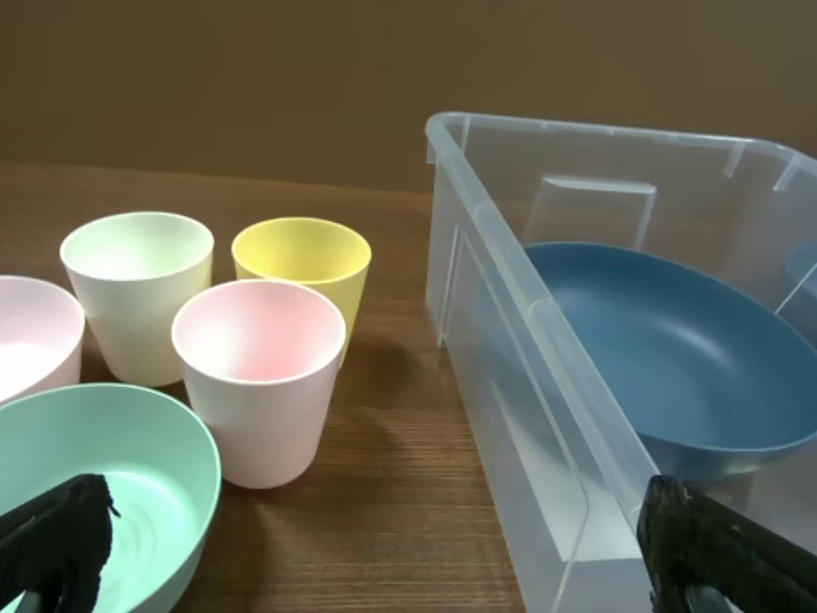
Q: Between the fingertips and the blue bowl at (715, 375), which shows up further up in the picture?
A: the blue bowl at (715, 375)
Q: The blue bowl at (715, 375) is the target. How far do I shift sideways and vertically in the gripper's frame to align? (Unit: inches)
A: 8.2 to the right, then 4.6 down
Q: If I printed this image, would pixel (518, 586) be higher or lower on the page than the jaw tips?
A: lower
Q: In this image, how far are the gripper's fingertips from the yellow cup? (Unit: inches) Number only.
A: 10.2
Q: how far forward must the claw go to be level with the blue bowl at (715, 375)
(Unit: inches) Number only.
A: 8.6
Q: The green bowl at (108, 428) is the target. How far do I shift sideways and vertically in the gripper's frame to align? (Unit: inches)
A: 5.1 to the left, then 3.7 down
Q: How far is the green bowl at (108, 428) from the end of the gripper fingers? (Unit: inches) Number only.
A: 8.3
